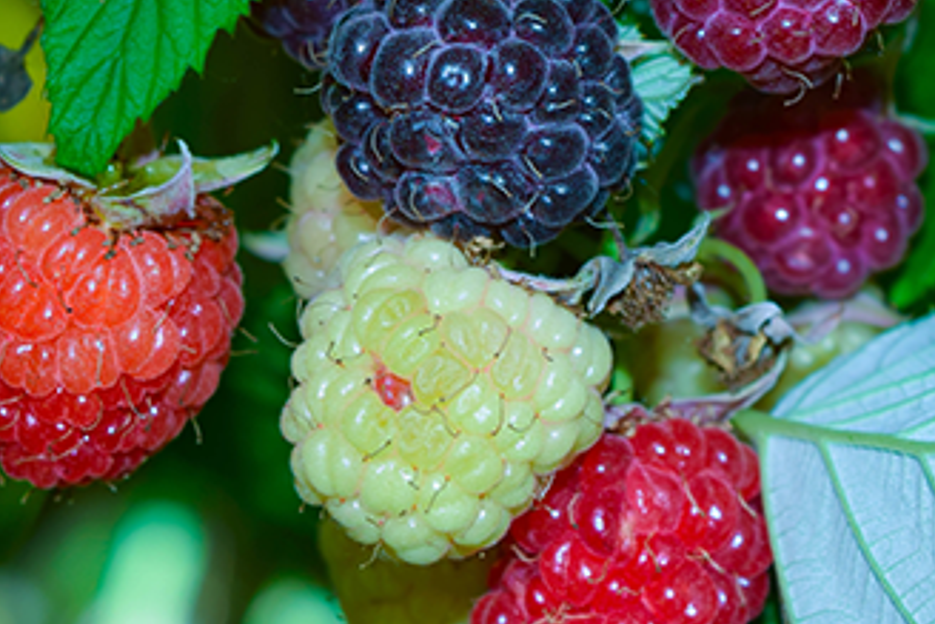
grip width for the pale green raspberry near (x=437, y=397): 0.6 inches
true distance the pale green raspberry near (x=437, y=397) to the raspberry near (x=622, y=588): 0.6 inches
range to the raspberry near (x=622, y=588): 3.6 inches
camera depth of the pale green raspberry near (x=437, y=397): 3.4 inches
